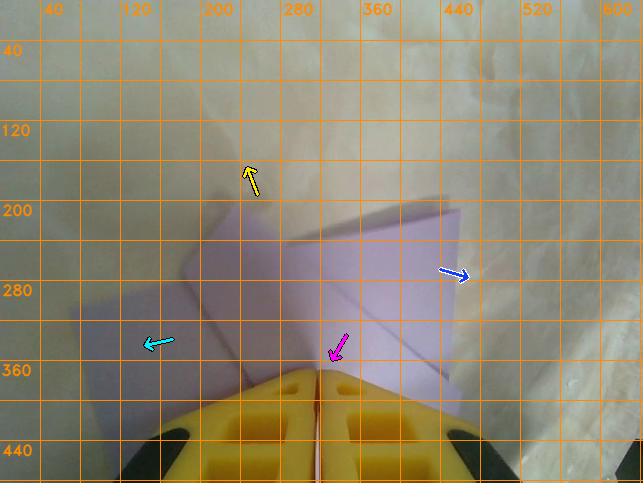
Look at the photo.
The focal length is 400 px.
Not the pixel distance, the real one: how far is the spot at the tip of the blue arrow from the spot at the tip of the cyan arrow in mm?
101 millimetres
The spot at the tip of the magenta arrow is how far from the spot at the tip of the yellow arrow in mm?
52 millimetres
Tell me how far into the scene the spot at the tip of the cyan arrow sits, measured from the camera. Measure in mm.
71 millimetres
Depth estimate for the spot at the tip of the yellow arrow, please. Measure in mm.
77 millimetres
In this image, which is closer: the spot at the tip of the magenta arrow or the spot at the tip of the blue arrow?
The spot at the tip of the magenta arrow
